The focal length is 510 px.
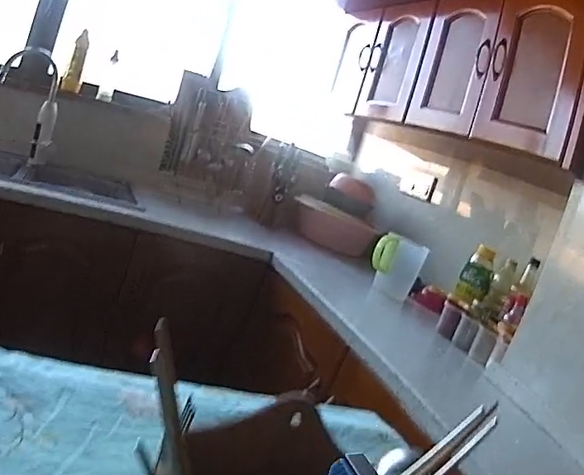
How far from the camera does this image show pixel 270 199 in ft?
5.677

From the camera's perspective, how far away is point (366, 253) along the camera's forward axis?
1.765m

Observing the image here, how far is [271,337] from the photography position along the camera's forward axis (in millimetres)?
1227

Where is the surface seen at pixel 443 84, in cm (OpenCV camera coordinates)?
(43.2, -42.2, 132.7)

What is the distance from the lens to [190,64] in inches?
73.17

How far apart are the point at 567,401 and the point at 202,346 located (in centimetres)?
94.3

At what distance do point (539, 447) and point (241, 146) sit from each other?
1.219 meters

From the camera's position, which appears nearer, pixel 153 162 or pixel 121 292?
pixel 121 292

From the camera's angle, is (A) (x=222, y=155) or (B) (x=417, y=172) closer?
(A) (x=222, y=155)

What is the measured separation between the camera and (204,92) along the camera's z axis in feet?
5.081

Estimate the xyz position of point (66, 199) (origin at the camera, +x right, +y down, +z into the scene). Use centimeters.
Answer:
(-52.9, -10.4, 113.5)

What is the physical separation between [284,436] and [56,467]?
23.0cm

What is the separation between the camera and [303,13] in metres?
1.985

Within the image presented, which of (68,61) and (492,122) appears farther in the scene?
(68,61)

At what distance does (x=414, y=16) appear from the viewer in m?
1.481

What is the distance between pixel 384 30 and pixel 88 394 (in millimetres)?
1536

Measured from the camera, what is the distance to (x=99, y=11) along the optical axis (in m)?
1.680
